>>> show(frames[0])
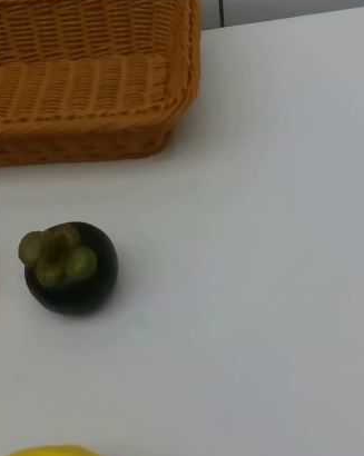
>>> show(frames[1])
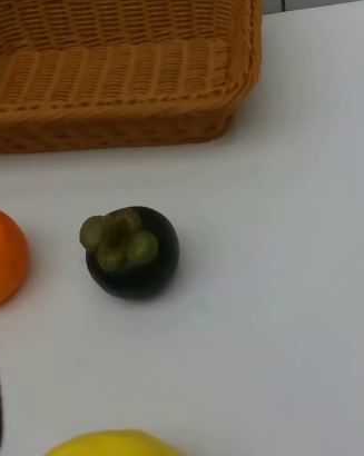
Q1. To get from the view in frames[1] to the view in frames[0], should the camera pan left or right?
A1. right

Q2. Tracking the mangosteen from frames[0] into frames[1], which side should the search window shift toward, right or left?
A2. right

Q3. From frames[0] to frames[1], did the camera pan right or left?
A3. left

